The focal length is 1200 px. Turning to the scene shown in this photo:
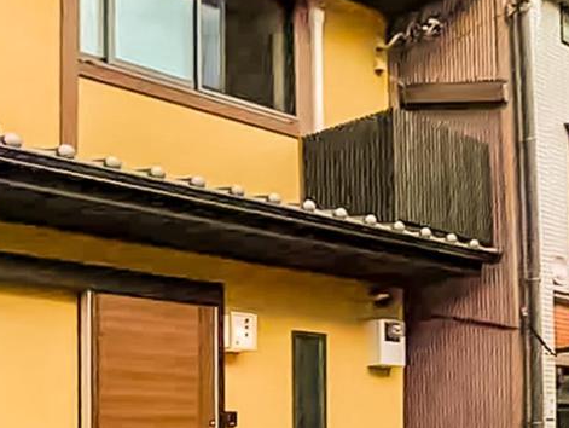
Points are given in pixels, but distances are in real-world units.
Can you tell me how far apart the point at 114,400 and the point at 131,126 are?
6.89ft

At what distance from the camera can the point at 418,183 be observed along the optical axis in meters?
10.8

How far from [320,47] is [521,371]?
357 centimetres

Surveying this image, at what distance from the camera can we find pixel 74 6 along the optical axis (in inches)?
348

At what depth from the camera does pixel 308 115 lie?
35.6 ft

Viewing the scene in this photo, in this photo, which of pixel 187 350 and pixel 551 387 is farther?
pixel 551 387

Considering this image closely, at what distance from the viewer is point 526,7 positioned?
12.1 m

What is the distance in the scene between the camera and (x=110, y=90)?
29.7ft

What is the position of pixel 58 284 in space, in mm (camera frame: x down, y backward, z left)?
(496, -8358, 1587)

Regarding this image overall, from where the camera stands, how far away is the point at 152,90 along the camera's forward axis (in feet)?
30.8

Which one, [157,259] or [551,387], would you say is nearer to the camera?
[157,259]

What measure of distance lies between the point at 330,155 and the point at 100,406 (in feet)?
10.9

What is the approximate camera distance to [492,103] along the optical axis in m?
12.0

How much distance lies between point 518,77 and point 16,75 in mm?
5526

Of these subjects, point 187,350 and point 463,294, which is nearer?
point 187,350

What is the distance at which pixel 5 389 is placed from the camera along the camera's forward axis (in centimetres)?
792

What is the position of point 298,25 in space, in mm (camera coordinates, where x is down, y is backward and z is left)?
(-1687, -10950, -124)

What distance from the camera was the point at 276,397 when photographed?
10068 mm

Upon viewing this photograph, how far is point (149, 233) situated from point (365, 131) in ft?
8.60

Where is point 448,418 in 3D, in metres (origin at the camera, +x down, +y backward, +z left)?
(1.99, -11.83, -1.59)

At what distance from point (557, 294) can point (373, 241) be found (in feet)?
9.41
